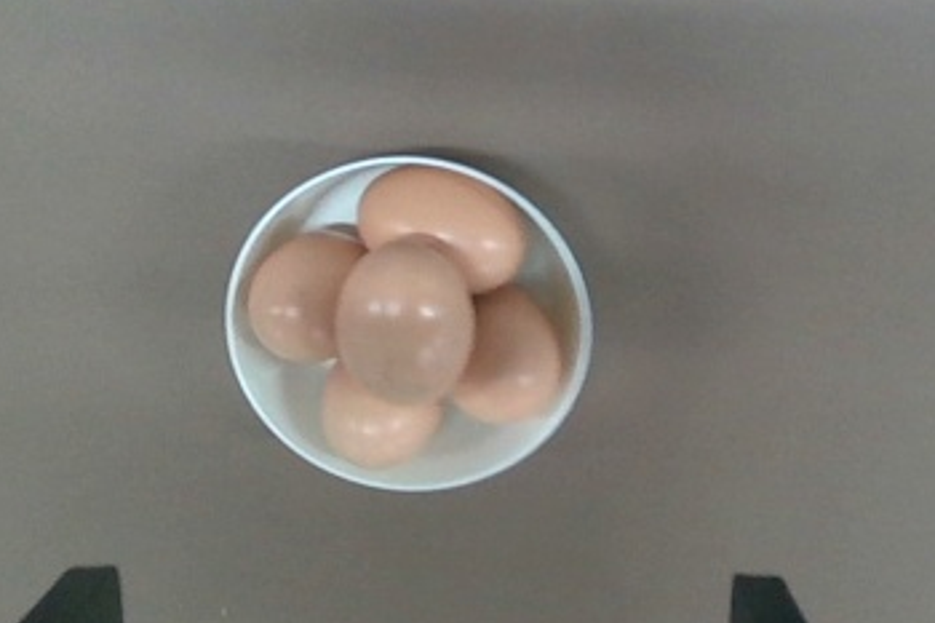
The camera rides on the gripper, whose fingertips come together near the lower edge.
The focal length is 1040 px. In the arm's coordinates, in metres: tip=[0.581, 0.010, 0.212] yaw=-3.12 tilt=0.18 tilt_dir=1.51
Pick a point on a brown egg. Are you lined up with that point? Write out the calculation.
Brown egg: at (447, 207)
Spot straight below the gripper: (471, 253)
Error right in the picture ≈ -0.008 m
Error up in the picture ≈ 0.014 m
Picture right, in the arm's axes = (cos(yaw), sin(yaw)) = (cos(-3.12), sin(-3.12)) = (-1.000, -0.022)
Picture up, in the arm's axes = (-sin(yaw), cos(yaw)) = (0.022, -1.000)
Move = error right × picture right + error up × picture up = -0.008 × (-1.000, -0.022) + 0.014 × (0.022, -1.000) = (0.008, -0.014) m
Target = tip + move = (0.581, 0.010) + (0.008, -0.014) = (0.589, -0.004) m
Length of the move = √(0.008² + (-0.014)²) = 0.016 m
Lined up (within 0.02 m)? 0.016 < 0.02, so yes
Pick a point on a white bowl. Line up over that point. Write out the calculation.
White bowl: at (287, 391)
Spot straight below the gripper: (471, 253)
Error right in the picture ≈ -0.065 m
Error up in the picture ≈ -0.054 m
Picture right, in the arm's axes = (cos(yaw), sin(yaw)) = (cos(-3.12), sin(-3.12)) = (-1.000, -0.022)
Picture up, in the arm's axes = (-sin(yaw), cos(yaw)) = (0.022, -1.000)
Move = error right × picture right + error up × picture up = -0.065 × (-1.000, -0.022) + (-0.054) × (0.022, -1.000) = (0.064, 0.055) m
Target = tip + move = (0.581, 0.010) + (0.064, 0.055) = (0.645, 0.065) m
Length of the move = √(0.064² + 0.055²) = 0.084 m
Lined up before moving (within 0.02 m)? 0.084 ≥ 0.02, so no
